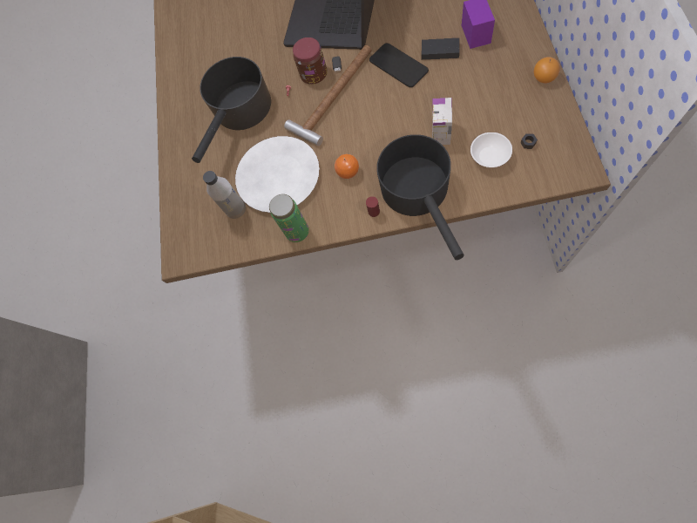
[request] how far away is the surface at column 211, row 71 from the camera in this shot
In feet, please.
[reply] It's about 4.3 ft away.
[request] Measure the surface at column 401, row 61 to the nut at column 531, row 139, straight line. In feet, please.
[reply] Approximately 1.4 ft.
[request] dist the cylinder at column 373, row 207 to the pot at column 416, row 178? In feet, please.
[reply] Roughly 0.5 ft in a straight line.
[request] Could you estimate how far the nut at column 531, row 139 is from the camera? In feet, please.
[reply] 3.9 ft.
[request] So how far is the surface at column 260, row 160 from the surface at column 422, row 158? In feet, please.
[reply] I get 1.4 ft.
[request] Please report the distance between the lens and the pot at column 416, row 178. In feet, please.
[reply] Estimated at 4.0 ft.
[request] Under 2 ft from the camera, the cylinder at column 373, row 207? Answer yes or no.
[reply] no
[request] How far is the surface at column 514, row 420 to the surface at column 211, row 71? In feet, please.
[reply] It's about 4.6 ft.
